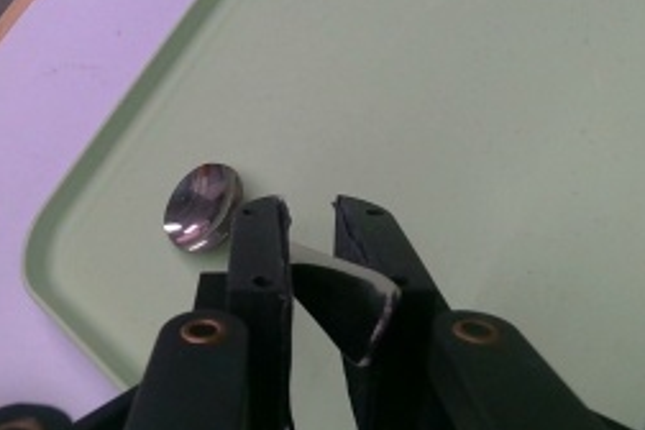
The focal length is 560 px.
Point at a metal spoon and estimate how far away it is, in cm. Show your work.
Pixel: (208, 193)
Edges: (185, 250), (218, 164)
Size in the image = sqrt((218 - 185)^2 + (250 - 164)^2) = 92 px
True size ≈ 3.6 cm
Distance = focal length * true size / size in the image = 560 * 3.6 / 92 = 21.9 cm
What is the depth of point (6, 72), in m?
0.38
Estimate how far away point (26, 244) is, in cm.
24.8
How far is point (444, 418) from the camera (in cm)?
7.2
